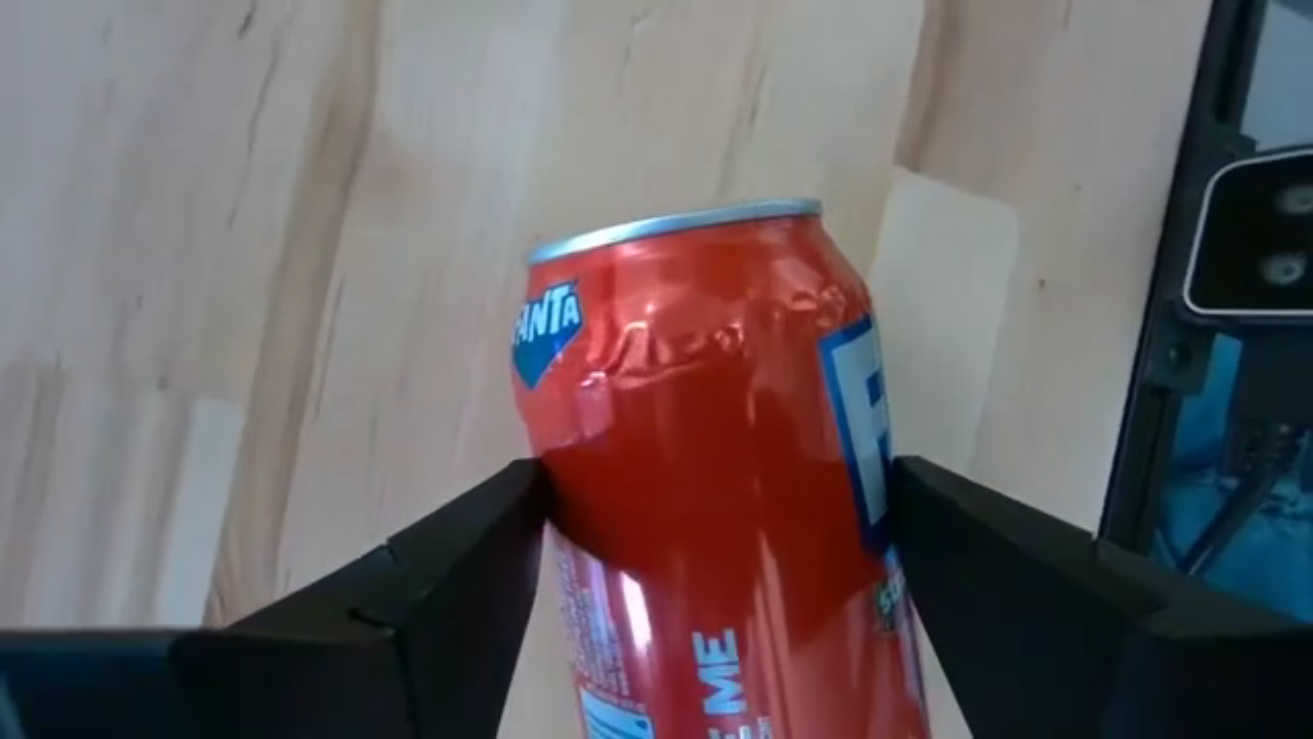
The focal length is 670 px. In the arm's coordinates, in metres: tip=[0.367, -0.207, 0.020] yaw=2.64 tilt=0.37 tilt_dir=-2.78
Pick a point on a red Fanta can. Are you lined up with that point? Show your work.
Red Fanta can: at (698, 452)
Going straight down, the gripper lands at: (722, 491)
Gap right in the picture: about -0.010 m
Gap up in the picture: about 0.010 m
Picture right, in the arm's axes = (cos(yaw), sin(yaw)) = (cos(2.64), sin(2.64)) = (-0.877, 0.481)
Picture up, in the arm's axes = (-sin(yaw), cos(yaw)) = (-0.481, -0.877)
Move = gap right * picture right + gap up * picture up = -0.010 * (-0.877, 0.481) + 0.010 * (-0.481, -0.877) = (0.004, -0.014) m
New position = tip + move = (0.367, -0.207) + (0.004, -0.014) = (0.371, -0.221) m
Length of the move = sqrt(0.004^2 + (-0.014)^2) = 0.015 m
Lined up (within 0.02 m)? 0.015 < 0.02, so yes
